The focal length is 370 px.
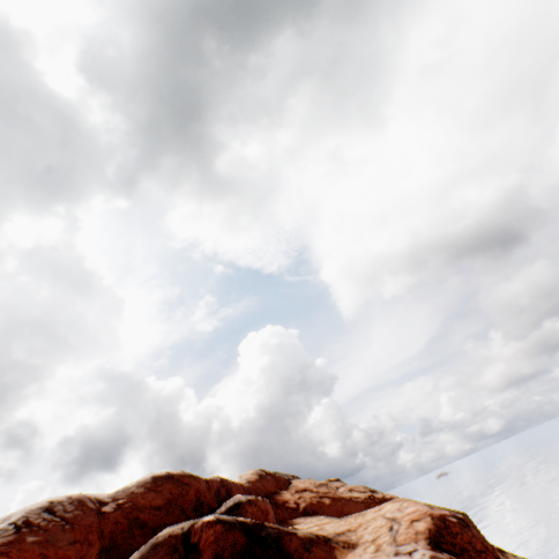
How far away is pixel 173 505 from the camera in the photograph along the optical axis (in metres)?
23.4

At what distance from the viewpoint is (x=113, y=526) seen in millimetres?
20698

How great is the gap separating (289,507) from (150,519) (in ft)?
42.2

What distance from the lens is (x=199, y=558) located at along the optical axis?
694 inches

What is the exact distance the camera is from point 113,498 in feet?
75.3

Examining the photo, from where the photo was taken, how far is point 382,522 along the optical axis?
22542 millimetres

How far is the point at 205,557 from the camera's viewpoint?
17.7 metres

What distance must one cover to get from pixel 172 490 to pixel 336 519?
44.7 feet

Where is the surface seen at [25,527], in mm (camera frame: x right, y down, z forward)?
(-13622, 13711, 18443)

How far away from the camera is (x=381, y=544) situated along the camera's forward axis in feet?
66.5

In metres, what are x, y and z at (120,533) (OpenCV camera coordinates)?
(-9.49, 15.56, 20.66)

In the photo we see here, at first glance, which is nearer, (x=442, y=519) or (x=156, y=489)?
(x=442, y=519)

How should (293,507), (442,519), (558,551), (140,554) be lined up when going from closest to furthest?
1. (140,554)
2. (442,519)
3. (293,507)
4. (558,551)

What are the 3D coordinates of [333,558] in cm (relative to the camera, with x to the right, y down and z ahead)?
(291, 1585, 1951)

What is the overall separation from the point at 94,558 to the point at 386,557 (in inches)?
629

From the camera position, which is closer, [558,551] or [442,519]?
[442,519]

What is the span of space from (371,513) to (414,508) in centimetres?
423

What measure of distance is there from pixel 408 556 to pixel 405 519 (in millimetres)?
3760

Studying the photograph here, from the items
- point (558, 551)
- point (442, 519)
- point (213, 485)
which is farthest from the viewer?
point (558, 551)

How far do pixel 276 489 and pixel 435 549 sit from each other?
58.8 feet

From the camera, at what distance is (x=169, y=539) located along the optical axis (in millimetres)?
18187

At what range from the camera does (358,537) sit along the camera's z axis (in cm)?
2190

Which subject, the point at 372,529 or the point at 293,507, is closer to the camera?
the point at 372,529
